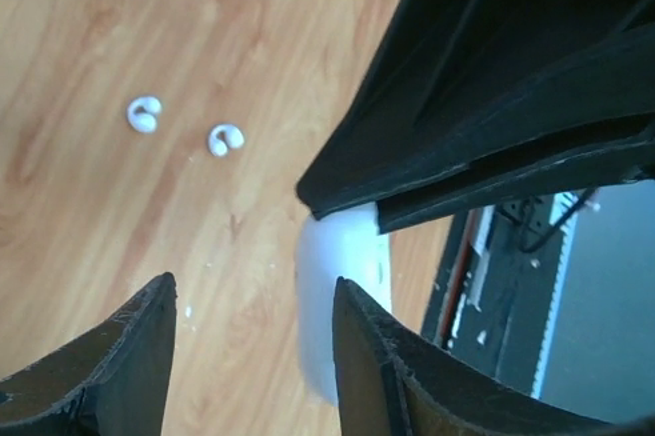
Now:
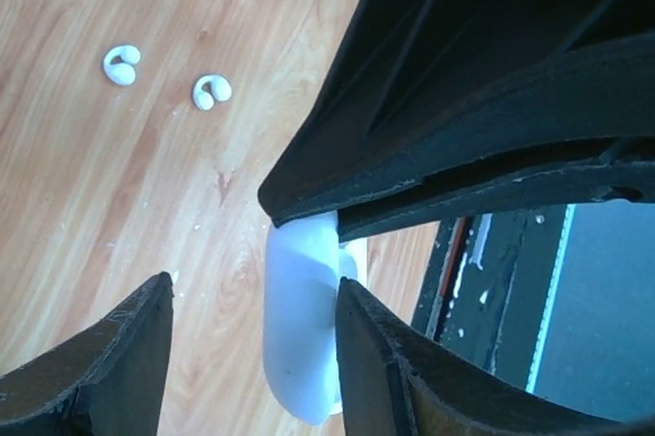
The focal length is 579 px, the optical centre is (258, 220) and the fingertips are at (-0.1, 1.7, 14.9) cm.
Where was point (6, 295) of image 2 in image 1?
[31, 325]
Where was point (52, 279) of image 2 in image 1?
[74, 311]
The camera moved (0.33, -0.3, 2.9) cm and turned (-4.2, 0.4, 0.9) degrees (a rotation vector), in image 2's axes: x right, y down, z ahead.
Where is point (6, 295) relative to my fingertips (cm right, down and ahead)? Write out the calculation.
Match in image 1: (31, 325)
Lens distortion: small
With the camera's turn undone = (31, 325) rotated by (4.2, -0.4, -0.9) degrees = (30, 285)
Shift in x = 30 - 6 = 24 px
Pixels from centre = 30 - 258 = -228 px
Depth = (focal length * move right - pixels from centre * move ahead) / shift = (579 * 0.33 - (-228) * 2.9) / 24 = (191.07 - (-661.2)) / 24 = 852.27 / 24 = 35.5 cm
Right of the camera = (x - centre x) * depth / focal length = (6 - 258) * 35.5 / 579 = -15.5 cm
Down from the camera = (y - centre y) * depth / focal length = (295 - 220) * 35.5 / 579 = 4.6 cm
From the fingertips = (right, down, depth) - fingertips = (-15.5, 4.6, 35.5) - (-0.1, 1.7, 14.9) = (-15.4, 2.9, 20.6) cm
Between the fingers? no
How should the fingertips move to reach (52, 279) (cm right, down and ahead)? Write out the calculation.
Match in image 1: (74, 311)
Lens distortion: small
With the camera's turn undone = (74, 311) rotated by (4.2, -0.4, -0.9) degrees = (72, 271)
Shift in x = 72 - 52 = 20 px
Pixels from centre = 72 - 258 = -186 px
Depth = (focal length * move right - pixels from centre * move ahead) / shift = (579 * 0.33 - (-186) * 2.9) / 20 = (191.07 - (-539.4)) / 20 = 730.47 / 20 = 36.5 cm
Right of the camera = (x - centre x) * depth / focal length = (52 - 258) * 36.5 / 579 = -13.0 cm
Down from the camera = (y - centre y) * depth / focal length = (279 - 220) * 36.5 / 579 = 3.7 cm
From the fingertips = (right, down, depth) - fingertips = (-13.0, 3.7, 36.5) - (-0.1, 1.7, 14.9) = (-12.9, 2.0, 21.6) cm
Between the fingers? no
